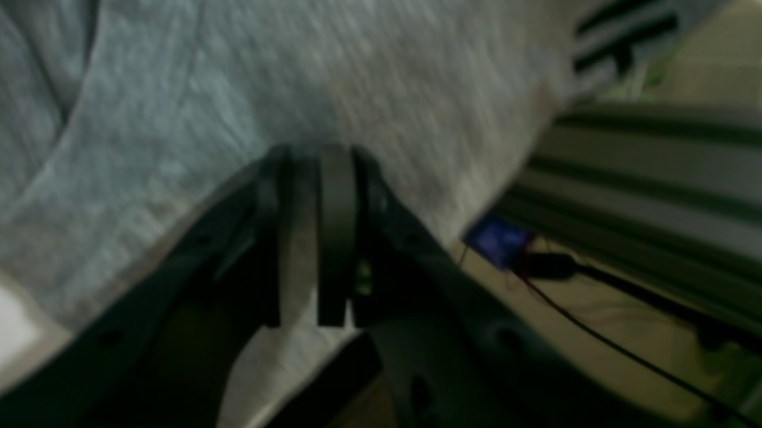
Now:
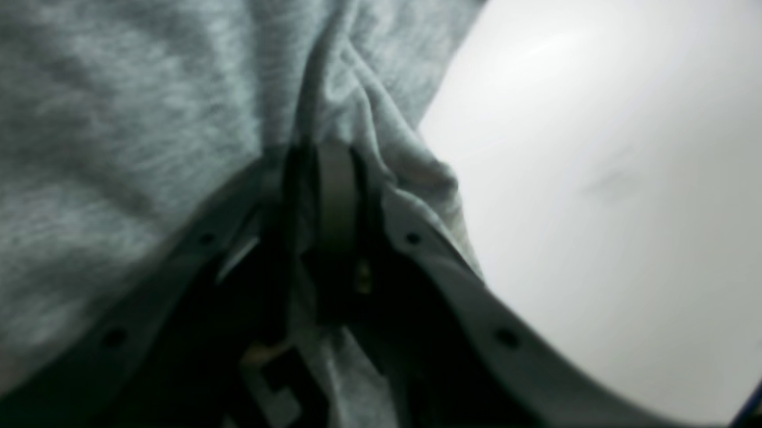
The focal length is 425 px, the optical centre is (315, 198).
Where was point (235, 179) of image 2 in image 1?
moved
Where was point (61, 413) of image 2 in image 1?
on the gripper
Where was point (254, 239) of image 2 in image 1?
on the gripper
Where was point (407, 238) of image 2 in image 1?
on the gripper
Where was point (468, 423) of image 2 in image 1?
on the gripper
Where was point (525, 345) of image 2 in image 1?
on the gripper
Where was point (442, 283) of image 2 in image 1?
on the gripper
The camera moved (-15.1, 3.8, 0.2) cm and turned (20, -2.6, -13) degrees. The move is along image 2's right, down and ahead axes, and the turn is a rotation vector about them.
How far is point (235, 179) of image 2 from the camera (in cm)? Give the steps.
In image 1: it moved, so can't triangulate
Depth ≈ 10.9 cm
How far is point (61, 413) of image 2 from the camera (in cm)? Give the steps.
In image 1: it moves with the camera, so can't triangulate
Depth ≈ 5.0 cm
